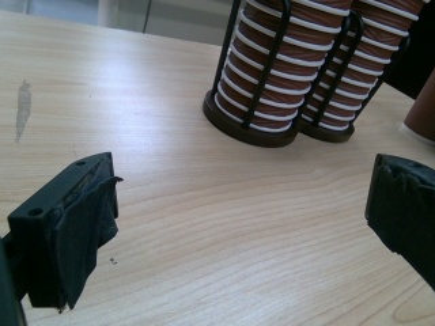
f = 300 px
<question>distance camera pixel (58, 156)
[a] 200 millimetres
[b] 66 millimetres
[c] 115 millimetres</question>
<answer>[a] 200 millimetres</answer>
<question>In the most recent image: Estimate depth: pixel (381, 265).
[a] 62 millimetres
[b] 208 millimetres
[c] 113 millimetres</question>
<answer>[b] 208 millimetres</answer>
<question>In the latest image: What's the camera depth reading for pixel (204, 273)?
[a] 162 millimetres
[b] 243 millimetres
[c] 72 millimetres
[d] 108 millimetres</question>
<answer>[a] 162 millimetres</answer>
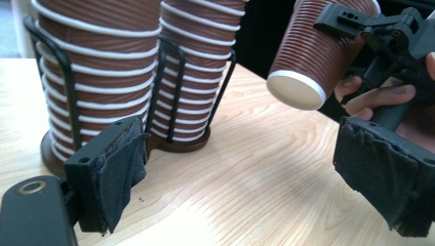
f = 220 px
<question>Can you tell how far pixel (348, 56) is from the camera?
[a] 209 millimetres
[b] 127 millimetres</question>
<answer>[a] 209 millimetres</answer>
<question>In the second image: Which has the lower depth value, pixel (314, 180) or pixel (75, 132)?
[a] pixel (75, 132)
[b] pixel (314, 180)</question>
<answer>[a] pixel (75, 132)</answer>
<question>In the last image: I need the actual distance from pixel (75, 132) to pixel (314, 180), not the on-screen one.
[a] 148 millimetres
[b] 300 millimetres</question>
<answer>[b] 300 millimetres</answer>
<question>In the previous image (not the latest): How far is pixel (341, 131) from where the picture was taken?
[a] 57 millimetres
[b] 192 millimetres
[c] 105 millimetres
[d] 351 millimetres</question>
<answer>[d] 351 millimetres</answer>
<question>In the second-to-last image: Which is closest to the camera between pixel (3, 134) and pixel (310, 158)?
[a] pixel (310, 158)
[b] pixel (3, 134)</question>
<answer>[b] pixel (3, 134)</answer>
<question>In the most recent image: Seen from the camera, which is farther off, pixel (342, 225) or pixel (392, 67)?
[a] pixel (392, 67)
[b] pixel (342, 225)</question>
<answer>[b] pixel (342, 225)</answer>
